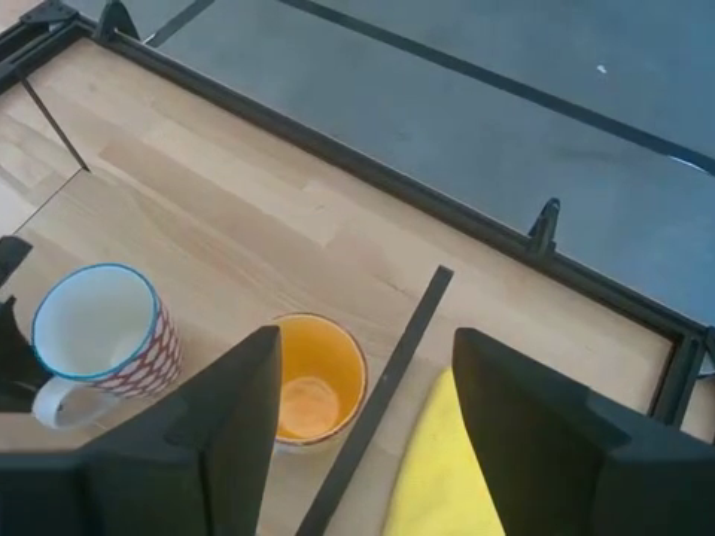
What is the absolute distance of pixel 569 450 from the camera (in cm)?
6.6

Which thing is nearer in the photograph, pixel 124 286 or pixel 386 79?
pixel 124 286

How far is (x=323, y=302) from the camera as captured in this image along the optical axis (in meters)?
0.491

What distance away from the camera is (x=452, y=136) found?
70.29 inches

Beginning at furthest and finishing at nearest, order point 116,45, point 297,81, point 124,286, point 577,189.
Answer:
point 297,81 → point 577,189 → point 116,45 → point 124,286

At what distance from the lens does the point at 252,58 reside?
197.5 cm

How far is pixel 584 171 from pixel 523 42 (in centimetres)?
70.7

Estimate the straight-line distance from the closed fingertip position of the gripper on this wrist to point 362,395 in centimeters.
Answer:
21.2

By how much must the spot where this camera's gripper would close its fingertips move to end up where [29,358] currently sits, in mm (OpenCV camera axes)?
(-238, 45, 219)

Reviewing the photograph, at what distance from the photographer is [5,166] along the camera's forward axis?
0.566 m

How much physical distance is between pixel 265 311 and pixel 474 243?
0.238 m

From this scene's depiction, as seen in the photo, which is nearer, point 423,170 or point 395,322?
point 395,322

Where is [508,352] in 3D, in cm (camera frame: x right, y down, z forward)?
(2.8, 1.6, 9.1)

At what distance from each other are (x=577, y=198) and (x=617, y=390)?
1344mm

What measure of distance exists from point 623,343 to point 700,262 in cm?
133.5

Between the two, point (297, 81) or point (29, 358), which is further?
point (297, 81)

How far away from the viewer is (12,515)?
34 mm

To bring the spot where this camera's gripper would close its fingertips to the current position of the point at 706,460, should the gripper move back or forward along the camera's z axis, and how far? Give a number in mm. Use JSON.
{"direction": "back", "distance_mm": 62}

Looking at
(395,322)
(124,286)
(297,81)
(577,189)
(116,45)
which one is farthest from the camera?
(297,81)

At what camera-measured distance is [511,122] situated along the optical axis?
1.825m

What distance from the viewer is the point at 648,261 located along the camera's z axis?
5.053 ft

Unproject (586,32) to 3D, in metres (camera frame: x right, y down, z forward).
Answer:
(0.970, -1.005, 2.095)

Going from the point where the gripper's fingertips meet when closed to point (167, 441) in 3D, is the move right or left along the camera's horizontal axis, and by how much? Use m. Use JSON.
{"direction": "left", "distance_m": 0.028}

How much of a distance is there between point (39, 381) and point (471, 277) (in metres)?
0.395

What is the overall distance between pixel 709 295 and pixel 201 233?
157.6 centimetres

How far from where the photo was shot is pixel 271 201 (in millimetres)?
553

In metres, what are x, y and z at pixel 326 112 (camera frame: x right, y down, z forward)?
(-0.118, -0.590, 1.832)
